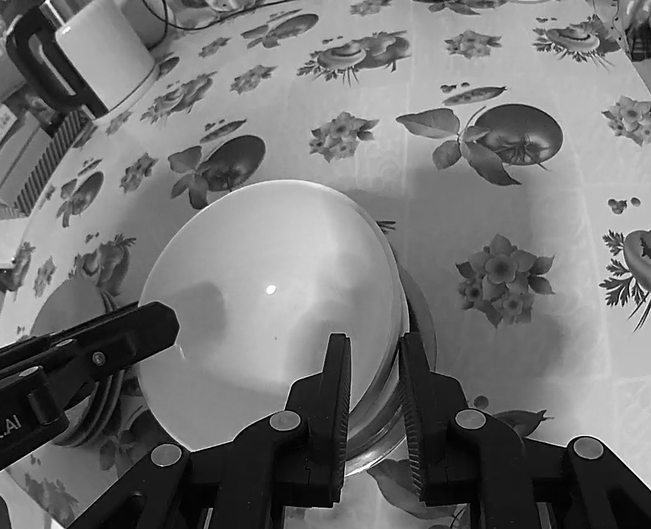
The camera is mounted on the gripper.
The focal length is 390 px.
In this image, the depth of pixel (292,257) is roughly 17.0 cm.
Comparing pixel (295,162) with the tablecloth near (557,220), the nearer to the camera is the tablecloth near (557,220).
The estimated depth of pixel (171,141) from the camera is 40.2 cm.
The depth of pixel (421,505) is 16.9 cm.
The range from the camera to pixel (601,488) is 4.8 cm.
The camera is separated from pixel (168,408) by 13.4 cm.
